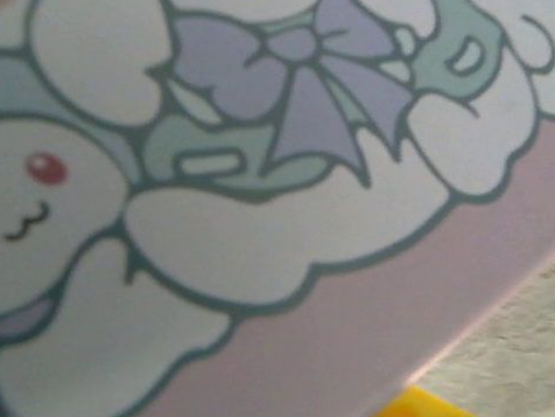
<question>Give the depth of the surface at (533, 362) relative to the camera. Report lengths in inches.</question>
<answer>The surface at (533, 362) sits about 6.7 in away.</answer>
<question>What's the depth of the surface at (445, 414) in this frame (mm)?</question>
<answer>Maybe 67 mm.</answer>
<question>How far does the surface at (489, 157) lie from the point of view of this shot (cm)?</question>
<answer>Around 5.8 cm.</answer>
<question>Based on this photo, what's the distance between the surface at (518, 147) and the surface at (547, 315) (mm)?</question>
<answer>Estimated: 148 mm.</answer>
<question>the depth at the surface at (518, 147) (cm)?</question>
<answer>That's 5.9 cm.</answer>
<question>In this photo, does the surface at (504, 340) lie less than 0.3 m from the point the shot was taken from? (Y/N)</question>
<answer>Y</answer>
